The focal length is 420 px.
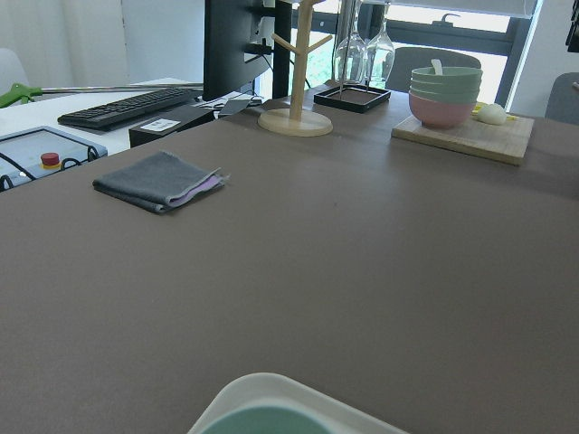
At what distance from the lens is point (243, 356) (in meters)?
0.32

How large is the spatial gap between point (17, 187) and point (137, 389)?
36.9cm

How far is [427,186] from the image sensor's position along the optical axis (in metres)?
0.63

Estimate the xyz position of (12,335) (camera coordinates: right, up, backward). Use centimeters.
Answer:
(-21.0, -8.8, -31.7)

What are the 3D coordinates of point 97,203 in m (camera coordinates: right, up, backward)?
(-0.232, 0.019, -0.506)

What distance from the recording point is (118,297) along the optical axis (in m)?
0.36

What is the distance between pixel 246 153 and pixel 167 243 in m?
0.29

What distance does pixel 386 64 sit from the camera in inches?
45.49

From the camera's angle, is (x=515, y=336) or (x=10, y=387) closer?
(x=10, y=387)

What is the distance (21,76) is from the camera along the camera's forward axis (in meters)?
1.80

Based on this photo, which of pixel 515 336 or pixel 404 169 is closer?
pixel 515 336

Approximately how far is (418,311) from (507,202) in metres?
0.31

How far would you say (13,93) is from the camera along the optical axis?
1.25 m

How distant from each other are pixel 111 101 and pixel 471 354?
1251 mm

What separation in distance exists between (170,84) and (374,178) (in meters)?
1.06

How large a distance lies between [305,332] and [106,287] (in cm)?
18.0

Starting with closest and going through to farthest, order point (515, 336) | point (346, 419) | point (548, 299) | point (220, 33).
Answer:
1. point (346, 419)
2. point (515, 336)
3. point (548, 299)
4. point (220, 33)

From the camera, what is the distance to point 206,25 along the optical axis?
2.533ft

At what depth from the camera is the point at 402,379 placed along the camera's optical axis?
310 mm

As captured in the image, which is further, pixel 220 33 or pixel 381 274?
pixel 220 33

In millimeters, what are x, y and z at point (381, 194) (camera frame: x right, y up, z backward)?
(128, 35, -590)

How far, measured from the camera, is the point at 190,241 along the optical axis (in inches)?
17.66

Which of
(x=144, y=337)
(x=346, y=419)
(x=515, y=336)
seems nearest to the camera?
(x=346, y=419)
